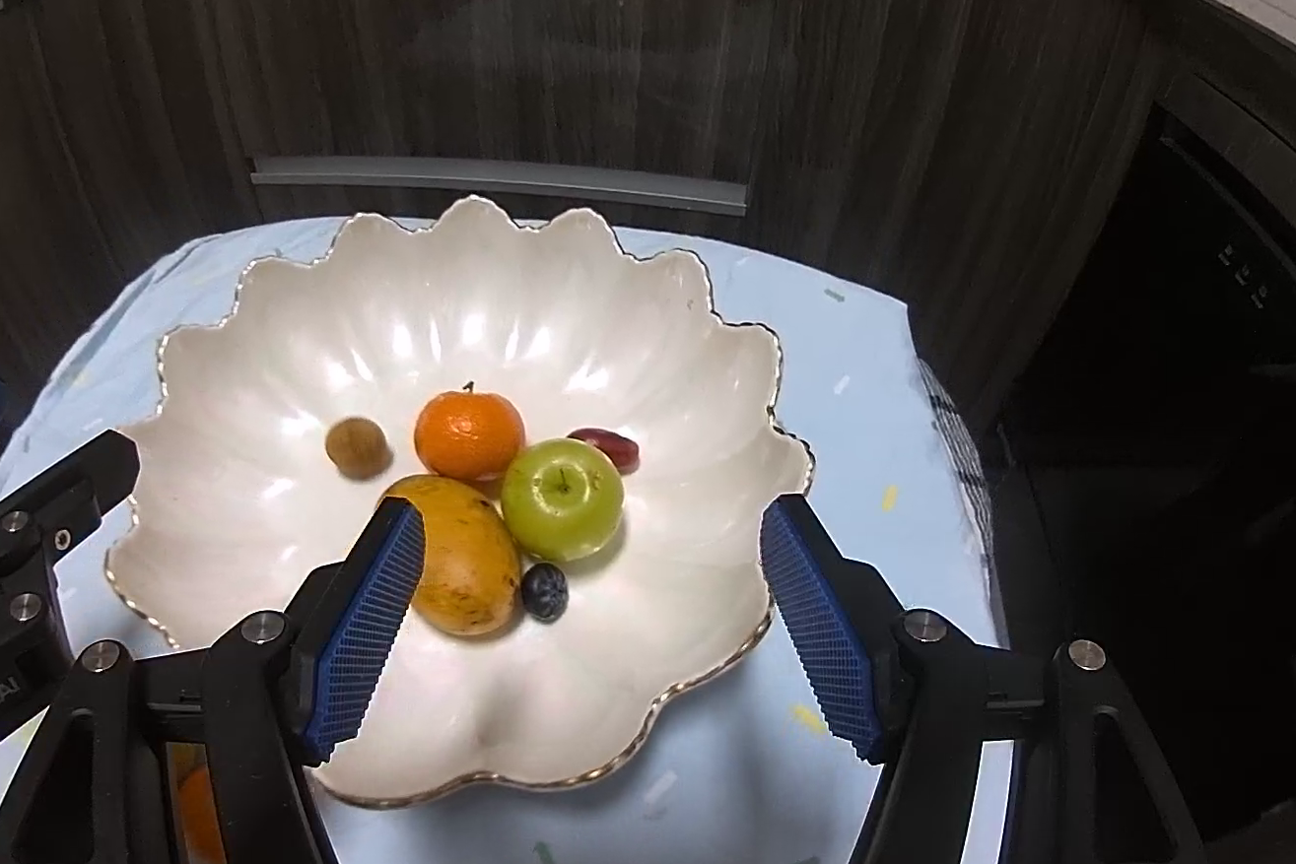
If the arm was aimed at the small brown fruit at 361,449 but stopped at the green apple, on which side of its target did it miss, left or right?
right
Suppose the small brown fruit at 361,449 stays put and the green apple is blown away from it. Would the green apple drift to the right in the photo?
yes
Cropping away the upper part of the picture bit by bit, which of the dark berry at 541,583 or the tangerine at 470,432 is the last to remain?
the dark berry
